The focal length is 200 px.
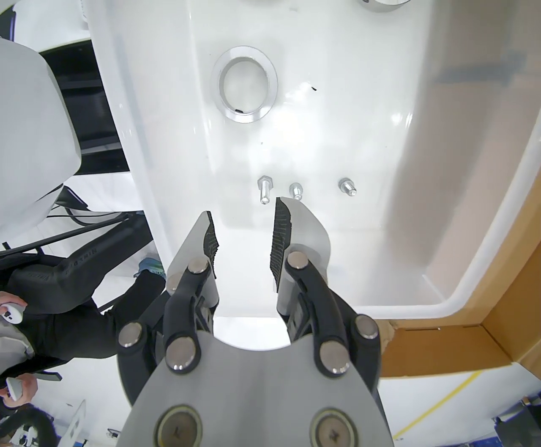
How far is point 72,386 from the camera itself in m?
2.653

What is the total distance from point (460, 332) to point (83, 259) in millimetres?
972

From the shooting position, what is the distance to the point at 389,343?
27.1 cm

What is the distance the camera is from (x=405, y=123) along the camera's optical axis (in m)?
0.160

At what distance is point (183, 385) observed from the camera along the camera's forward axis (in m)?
0.051

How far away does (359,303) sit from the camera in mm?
141

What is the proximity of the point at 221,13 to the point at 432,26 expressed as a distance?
0.150 m

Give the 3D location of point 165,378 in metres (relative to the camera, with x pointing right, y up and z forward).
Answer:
(-0.025, -0.043, 0.053)

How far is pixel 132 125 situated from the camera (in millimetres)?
91

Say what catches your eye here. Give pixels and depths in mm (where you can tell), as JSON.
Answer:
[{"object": "metal ring", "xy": [244, 85]}, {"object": "white tray", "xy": [443, 148], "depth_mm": 132}]

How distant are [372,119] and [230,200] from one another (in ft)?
0.485

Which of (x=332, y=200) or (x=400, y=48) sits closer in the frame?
(x=400, y=48)

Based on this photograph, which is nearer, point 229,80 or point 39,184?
point 229,80

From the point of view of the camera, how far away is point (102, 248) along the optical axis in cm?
71.6

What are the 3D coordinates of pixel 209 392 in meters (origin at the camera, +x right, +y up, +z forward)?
(-0.013, -0.045, 0.051)

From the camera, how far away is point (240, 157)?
7.38 inches

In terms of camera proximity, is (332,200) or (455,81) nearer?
(455,81)

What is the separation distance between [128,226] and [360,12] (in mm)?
925
